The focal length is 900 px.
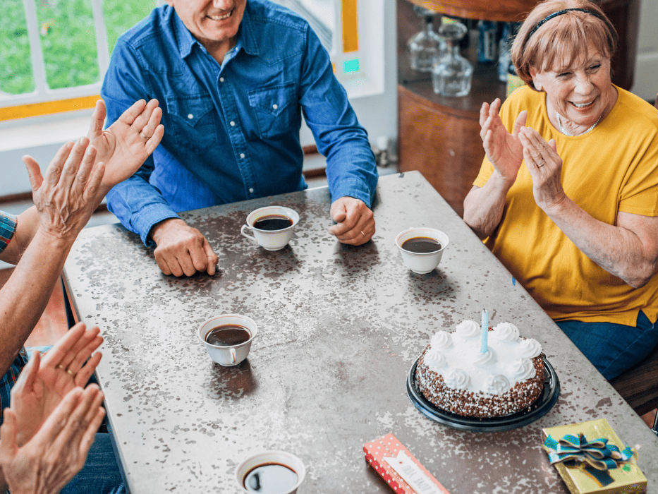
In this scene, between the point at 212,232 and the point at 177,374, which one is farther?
the point at 212,232

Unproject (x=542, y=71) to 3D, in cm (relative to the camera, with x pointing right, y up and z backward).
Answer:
(45, 37, -185)

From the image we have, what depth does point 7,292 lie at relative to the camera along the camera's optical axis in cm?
154

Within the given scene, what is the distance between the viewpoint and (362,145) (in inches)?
88.9

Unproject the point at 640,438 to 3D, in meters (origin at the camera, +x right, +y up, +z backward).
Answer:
(0.47, -0.29, -1.32)

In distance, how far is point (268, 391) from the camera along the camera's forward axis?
4.84 ft

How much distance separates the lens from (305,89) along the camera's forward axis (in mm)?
2341

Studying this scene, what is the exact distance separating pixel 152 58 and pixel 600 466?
4.83 ft

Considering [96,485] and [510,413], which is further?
[96,485]

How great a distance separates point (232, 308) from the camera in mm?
1719

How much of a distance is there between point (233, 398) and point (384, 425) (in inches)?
10.1

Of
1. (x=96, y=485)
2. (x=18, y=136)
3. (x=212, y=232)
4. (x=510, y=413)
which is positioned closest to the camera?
(x=510, y=413)

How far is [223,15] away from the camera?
215 cm

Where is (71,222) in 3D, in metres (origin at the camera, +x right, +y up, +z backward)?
(-0.43, 0.04, -1.57)

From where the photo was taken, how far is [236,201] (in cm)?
238

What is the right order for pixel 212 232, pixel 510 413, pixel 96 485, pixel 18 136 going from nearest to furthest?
pixel 510 413, pixel 96 485, pixel 212 232, pixel 18 136

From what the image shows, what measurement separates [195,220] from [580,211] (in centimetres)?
87

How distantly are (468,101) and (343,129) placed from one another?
128 cm

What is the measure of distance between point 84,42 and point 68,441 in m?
2.74

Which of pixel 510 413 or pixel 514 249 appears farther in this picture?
pixel 514 249

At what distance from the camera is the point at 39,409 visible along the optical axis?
141 cm

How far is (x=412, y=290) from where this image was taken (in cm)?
174

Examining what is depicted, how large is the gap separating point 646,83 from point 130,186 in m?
3.46
